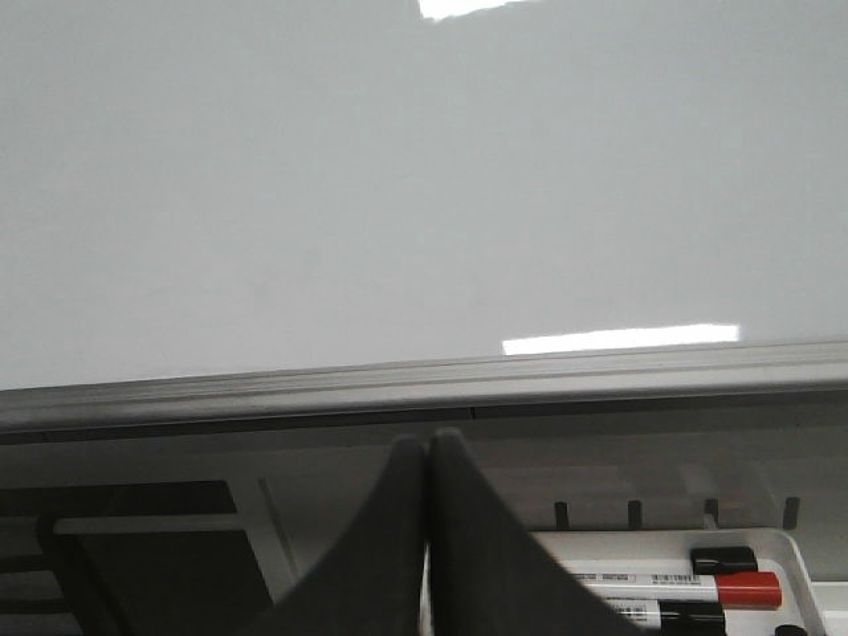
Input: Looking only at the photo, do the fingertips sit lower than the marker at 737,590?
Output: No.
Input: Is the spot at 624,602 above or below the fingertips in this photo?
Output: Below.
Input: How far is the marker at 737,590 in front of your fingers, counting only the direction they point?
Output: Around 0.156 m.
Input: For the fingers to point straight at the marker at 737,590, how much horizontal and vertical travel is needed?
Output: Right 0.156 m and down 0.179 m.
